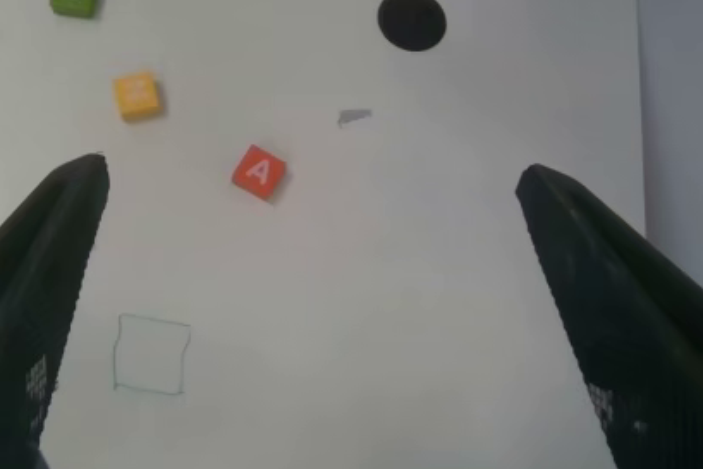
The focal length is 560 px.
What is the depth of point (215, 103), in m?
0.436
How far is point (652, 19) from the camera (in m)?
0.471
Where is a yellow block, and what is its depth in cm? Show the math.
Pixel: (133, 86)
Edge pixels: (131, 74), (143, 117)
Apparent size = sqrt((143 - 131)^2 + (117 - 74)^2) = 45 px
Real size ≈ 3.4 cm
Depth = focal length * real size / apparent size = 560 * 3.4 / 45 = 42.3 cm
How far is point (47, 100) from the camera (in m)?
0.425
